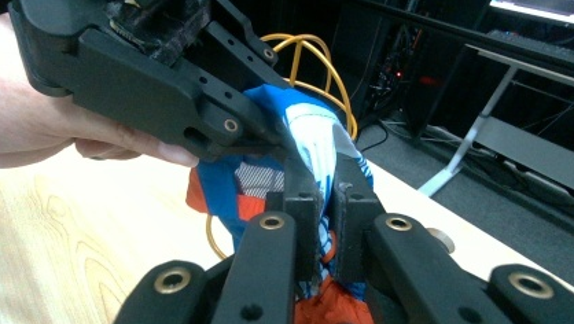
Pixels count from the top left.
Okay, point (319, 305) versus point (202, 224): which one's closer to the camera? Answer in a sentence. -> That's point (319, 305).
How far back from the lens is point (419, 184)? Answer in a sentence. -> The depth is 160.4cm.
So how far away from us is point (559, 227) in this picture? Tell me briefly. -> 152.1cm or so.
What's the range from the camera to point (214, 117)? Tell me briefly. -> Roughly 10.6cm.
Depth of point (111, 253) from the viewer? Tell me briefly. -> About 34.8cm.
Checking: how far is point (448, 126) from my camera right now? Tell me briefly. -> 193.5cm or so.
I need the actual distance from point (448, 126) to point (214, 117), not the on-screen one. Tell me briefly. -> Roughly 213.2cm.
